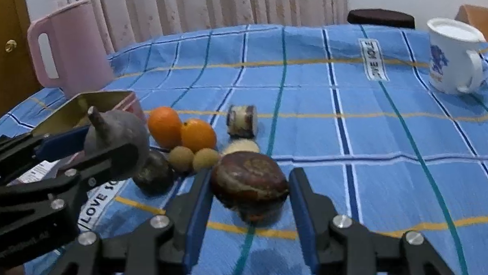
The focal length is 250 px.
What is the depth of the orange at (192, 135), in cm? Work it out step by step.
Actual size ≈ 3.3 cm
Edge pixels: (181, 139), (213, 130)
Size in the image = √((213 - 181)² + (139 - 130)²) = 33 px
Distance from the camera = focal length × actual size / size in the image = 250 × 3.3 / 33 = 25.0 cm
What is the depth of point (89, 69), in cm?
47.8
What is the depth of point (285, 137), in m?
0.26
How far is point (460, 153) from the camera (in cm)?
18.3
